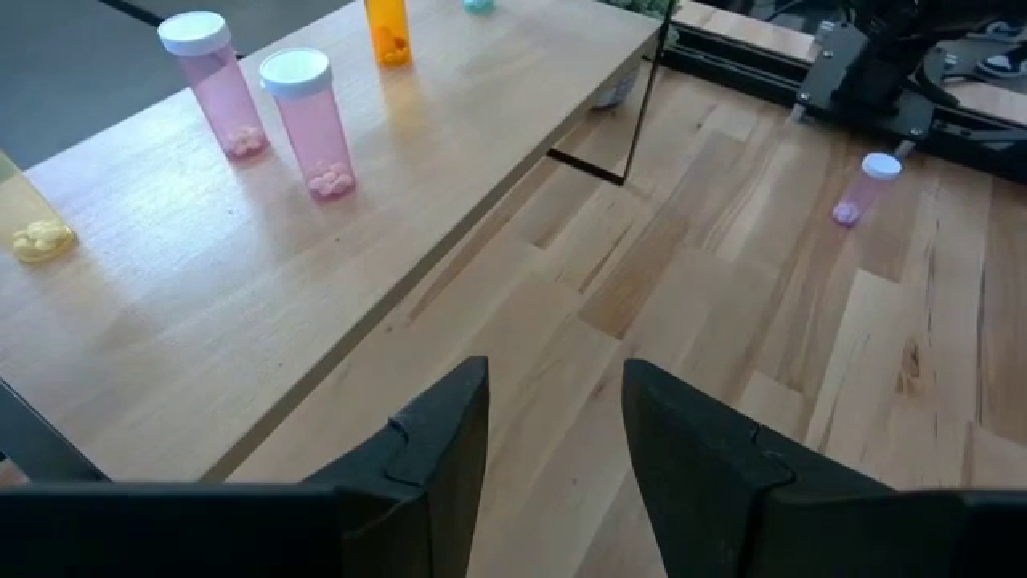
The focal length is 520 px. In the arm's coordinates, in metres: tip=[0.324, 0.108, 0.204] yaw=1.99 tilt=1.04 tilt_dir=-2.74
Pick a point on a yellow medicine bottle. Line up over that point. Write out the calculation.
Yellow medicine bottle: pixel (37, 233)
Going straight down, the gripper lands: below the picture
Offset right in the picture ≈ -0.208 m
Offset up in the picture ≈ 0.101 m
Picture right, in the arm's axes = (cos(yaw), sin(yaw)) = (cos(1.99), sin(1.99)) = (-0.407, 0.913)
Picture up, in the arm's axes = (-sin(yaw), cos(yaw)) = (-0.913, -0.407)
Move = offset right × picture right + offset up × picture up = -0.208 × (-0.407, 0.913) + 0.101 × (-0.913, -0.407) = (-0.008, -0.231) m
New position = tip + move = (0.324, 0.108) + (-0.008, -0.231) = (0.316, -0.123) m
Length of the move = √((-0.008)² + (-0.231)²) = 0.231 m
Already lined up (within 0.02 m)? 0.231 ≥ 0.02, so no
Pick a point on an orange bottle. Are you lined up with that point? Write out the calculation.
Orange bottle: pixel (393, 37)
Going straight down, the gripper lands: below the picture
Offset right in the picture ≈ -0.083 m
Offset up in the picture ≈ 0.260 m
Picture right, in the arm's axes = (cos(yaw), sin(yaw)) = (cos(1.99), sin(1.99)) = (-0.407, 0.913)
Picture up, in the arm's axes = (-sin(yaw), cos(yaw)) = (-0.913, -0.407)
Move = offset right × picture right + offset up × picture up = -0.083 × (-0.407, 0.913) + 0.260 × (-0.913, -0.407) = (-0.204, -0.182) m
New position = tip + move = (0.324, 0.108) + (-0.204, -0.182) = (0.120, -0.074) m
Length of the move = √((-0.204)² + (-0.182)²) = 0.273 m
Lined up (within 0.02 m)? 0.273 ≥ 0.02, so no
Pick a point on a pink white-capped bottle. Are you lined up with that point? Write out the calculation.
Pink white-capped bottle: pixel (883, 167)
Going straight down, the gripper lands: below the picture
Offset right in the picture ≈ 0.285 m
Offset up in the picture ≈ 0.284 m
Picture right, in the arm's axes = (cos(yaw), sin(yaw)) = (cos(1.99), sin(1.99)) = (-0.407, 0.913)
Picture up, in the arm's axes = (-sin(yaw), cos(yaw)) = (-0.913, -0.407)
Move = offset right × picture right + offset up × picture up = 0.285 × (-0.407, 0.913) + 0.284 × (-0.913, -0.407) = (-0.375, 0.145) m
New position = tip + move = (0.324, 0.108) + (-0.375, 0.145) = (-0.051, 0.253) m
Length of the move = √((-0.375)² + 0.145²) = 0.402 m
Lined up (within 0.02 m)? 0.402 ≥ 0.02, so no
